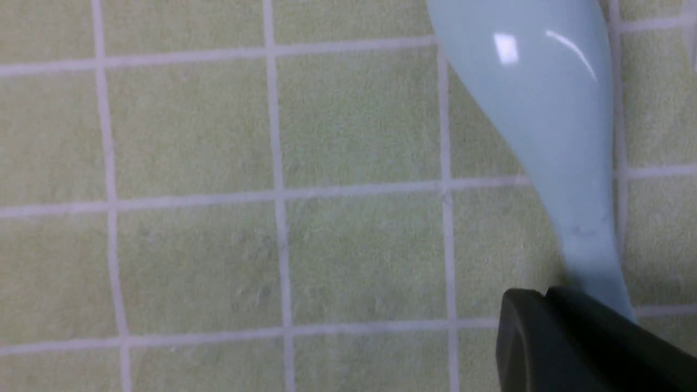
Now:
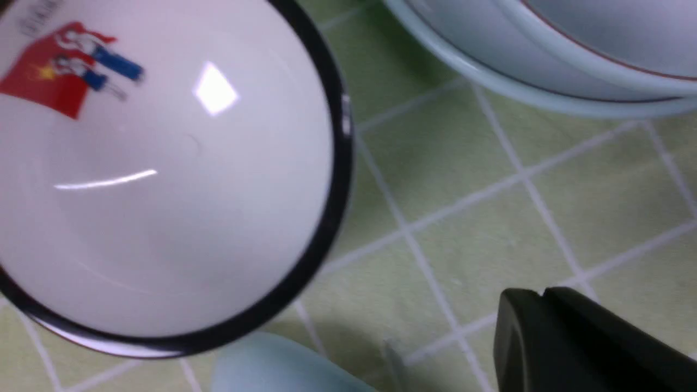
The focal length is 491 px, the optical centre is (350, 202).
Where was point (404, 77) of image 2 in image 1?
out of view
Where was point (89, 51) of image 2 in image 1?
out of view
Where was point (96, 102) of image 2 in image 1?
out of view
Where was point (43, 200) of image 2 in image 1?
out of view
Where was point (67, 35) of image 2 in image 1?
out of view
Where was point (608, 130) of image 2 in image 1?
out of view
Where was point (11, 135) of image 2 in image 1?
out of view
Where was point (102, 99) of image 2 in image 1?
out of view
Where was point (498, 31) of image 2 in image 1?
out of view
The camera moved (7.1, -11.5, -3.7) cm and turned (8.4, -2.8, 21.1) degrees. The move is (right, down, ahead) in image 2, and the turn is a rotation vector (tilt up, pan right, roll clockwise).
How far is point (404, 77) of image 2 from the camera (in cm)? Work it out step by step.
In image 1: out of view, so can't triangulate
Estimated depth ≈ 17.9 cm
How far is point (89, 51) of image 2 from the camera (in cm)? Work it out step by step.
In image 1: out of view, so can't triangulate
Estimated depth ≈ 15.8 cm
